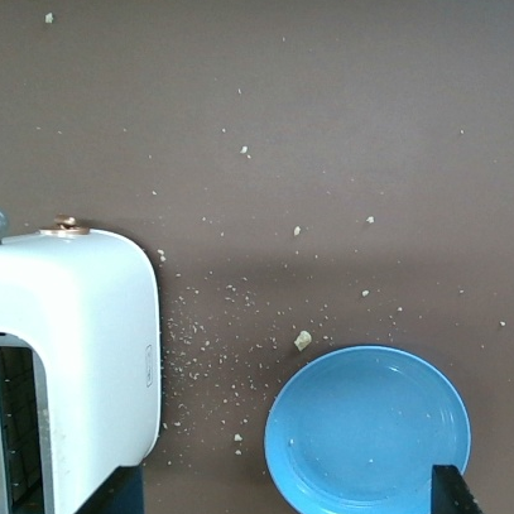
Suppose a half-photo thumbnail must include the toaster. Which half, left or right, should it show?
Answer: left
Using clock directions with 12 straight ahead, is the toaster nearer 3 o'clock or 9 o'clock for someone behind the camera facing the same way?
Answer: 9 o'clock
